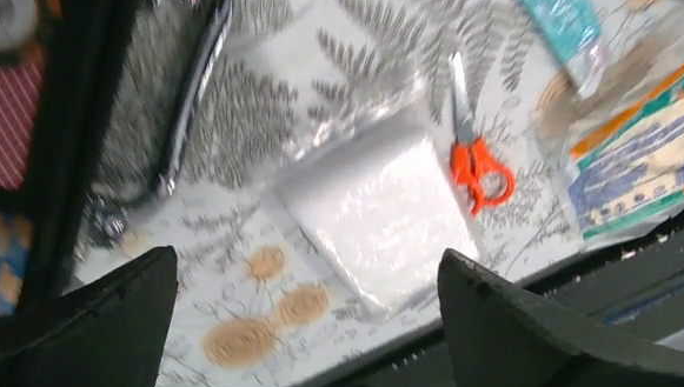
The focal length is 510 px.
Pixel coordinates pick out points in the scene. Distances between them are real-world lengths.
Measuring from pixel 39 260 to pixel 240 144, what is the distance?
3.50 inches

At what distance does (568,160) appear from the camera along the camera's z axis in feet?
0.864

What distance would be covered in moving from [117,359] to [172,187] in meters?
0.114

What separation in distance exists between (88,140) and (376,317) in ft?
0.574

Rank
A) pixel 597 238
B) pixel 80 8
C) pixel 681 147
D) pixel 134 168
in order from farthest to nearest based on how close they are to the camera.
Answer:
pixel 597 238, pixel 681 147, pixel 134 168, pixel 80 8

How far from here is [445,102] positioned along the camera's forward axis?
23.8cm

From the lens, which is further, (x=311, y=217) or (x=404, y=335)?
(x=404, y=335)

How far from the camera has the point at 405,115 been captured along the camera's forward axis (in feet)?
0.769

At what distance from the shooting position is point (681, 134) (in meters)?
0.287

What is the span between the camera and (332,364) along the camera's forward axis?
12.35 inches

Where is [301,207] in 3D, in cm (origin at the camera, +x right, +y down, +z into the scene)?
(-1.8, 0.6, 22.1)

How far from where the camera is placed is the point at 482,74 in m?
0.236

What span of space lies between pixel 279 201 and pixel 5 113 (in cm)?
11.7

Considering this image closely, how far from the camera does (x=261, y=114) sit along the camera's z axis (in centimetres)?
21.1

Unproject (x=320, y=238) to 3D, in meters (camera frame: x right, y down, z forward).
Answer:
(-0.010, 0.020, 0.227)

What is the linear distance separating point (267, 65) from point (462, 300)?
0.124m

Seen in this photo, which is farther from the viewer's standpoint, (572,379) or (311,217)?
(311,217)

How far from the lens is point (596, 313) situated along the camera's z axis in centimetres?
37.6

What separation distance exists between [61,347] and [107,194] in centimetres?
14.2

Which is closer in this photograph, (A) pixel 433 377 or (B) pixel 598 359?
(B) pixel 598 359

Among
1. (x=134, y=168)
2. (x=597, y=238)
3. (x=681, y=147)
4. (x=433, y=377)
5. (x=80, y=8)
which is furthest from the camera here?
(x=433, y=377)

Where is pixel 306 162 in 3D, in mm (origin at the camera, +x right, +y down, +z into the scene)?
(-17, -14, 231)

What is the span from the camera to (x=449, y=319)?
13.4 cm
